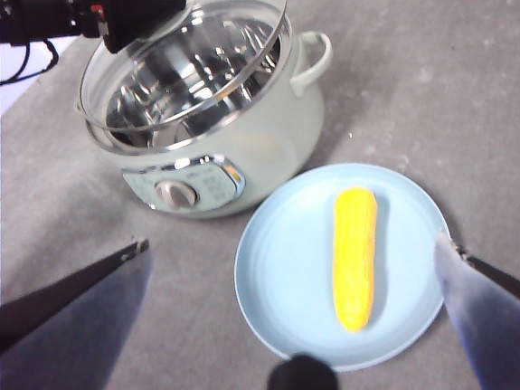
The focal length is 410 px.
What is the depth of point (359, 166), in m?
0.423
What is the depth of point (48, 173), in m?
0.625
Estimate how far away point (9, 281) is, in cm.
50.8
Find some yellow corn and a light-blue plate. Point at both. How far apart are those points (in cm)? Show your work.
Yellow corn: at (356, 206), depth ≈ 37.6 cm
Light-blue plate: at (284, 258), depth ≈ 40.8 cm
Gap across the image ≈ 8.7 cm
Depth gap = 40.8 - 37.6 = 3.2 cm
Total distance = sqrt(gap across the image^2 + depth gap^2) = sqrt(8.7^2 + 3.2^2) = 9.3 cm
